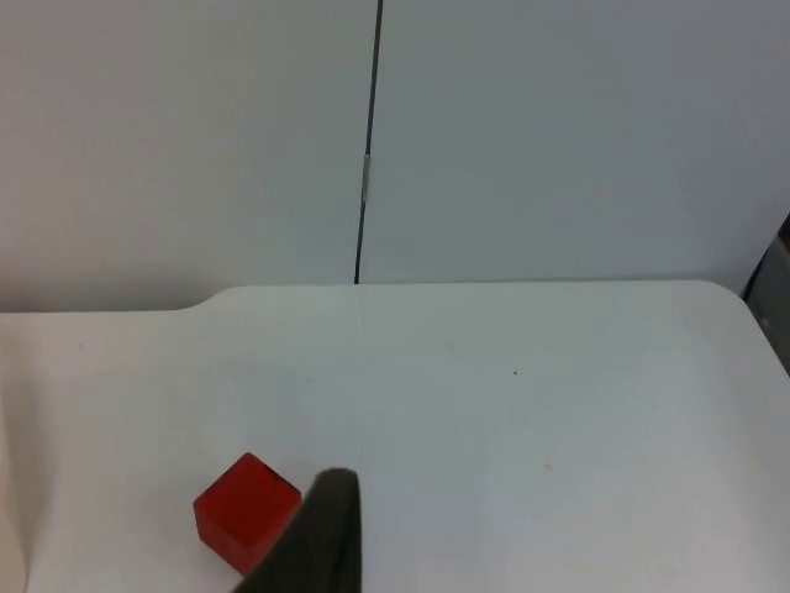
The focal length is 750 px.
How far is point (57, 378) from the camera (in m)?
0.596
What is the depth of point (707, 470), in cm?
59.5
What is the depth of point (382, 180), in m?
0.607
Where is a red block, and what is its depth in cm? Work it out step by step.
Location: (245, 509)
Edge pixels: (213, 549), (274, 472)
Size in the image = sqrt((274 - 213)^2 + (549 - 472)^2) = 98 px
Actual size: about 6.4 cm
Depth = focal length * actual size / size in the image = 750 * 6.4 / 98 = 49.0 cm
